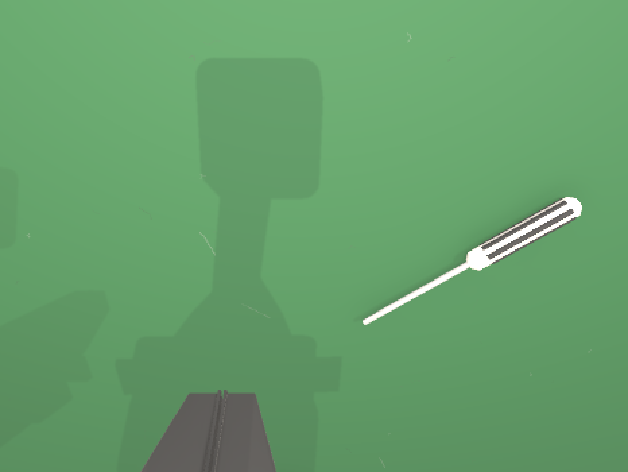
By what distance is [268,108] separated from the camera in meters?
0.20

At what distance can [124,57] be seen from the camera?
0.18m

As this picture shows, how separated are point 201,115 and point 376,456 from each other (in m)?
0.29

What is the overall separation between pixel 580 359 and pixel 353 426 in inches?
6.33

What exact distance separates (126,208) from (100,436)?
0.19 meters

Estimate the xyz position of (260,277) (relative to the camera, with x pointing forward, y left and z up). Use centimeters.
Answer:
(24.8, 2.9, -2.2)

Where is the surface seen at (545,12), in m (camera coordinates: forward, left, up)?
(0.184, -0.093, 0.089)

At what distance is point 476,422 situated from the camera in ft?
1.11

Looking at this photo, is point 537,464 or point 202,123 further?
point 537,464

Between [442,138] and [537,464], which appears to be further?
[537,464]

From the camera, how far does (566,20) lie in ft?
0.61

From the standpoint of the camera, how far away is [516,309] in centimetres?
27.5

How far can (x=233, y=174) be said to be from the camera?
0.21 m

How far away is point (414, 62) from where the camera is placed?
191mm

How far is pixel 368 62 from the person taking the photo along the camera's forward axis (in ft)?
0.62

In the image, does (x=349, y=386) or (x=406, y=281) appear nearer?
(x=406, y=281)

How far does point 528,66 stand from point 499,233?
0.277 ft
